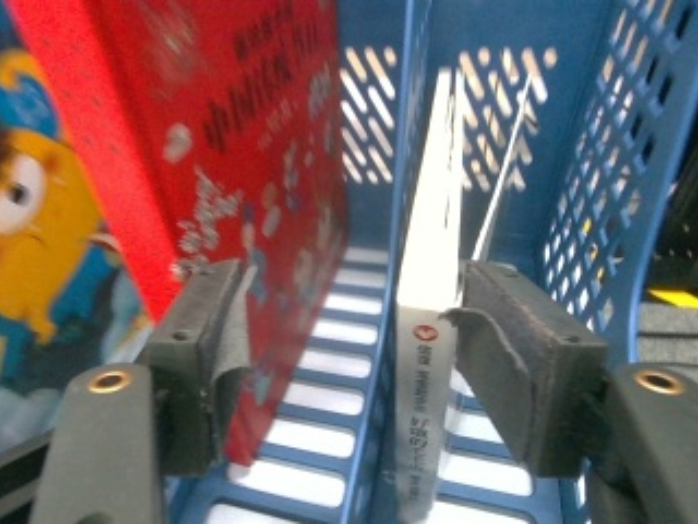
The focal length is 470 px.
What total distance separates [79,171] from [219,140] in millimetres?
103

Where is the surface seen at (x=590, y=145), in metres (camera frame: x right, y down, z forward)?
(0.115, -0.056, 0.237)

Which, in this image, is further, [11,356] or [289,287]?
[289,287]

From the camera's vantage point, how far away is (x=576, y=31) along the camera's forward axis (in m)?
0.244

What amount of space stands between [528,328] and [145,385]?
60 mm

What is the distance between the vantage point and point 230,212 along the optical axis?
6.59 inches

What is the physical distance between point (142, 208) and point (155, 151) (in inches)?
0.65

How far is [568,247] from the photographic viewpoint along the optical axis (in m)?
0.255

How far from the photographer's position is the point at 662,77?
0.168m

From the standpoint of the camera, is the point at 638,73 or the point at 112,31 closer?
the point at 112,31

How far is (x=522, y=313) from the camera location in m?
0.081

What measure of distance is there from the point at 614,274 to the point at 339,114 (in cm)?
17.1

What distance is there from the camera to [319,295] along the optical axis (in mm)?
293

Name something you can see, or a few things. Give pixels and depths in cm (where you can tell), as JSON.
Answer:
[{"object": "red book", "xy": [230, 140], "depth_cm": 16.0}, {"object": "white book", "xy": [426, 328]}]

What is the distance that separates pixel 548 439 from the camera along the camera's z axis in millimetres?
76

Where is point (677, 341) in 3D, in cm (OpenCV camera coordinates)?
(69.1, 16.9, 105.8)

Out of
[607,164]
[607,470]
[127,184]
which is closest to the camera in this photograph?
[607,470]

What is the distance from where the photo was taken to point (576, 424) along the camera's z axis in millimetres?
75
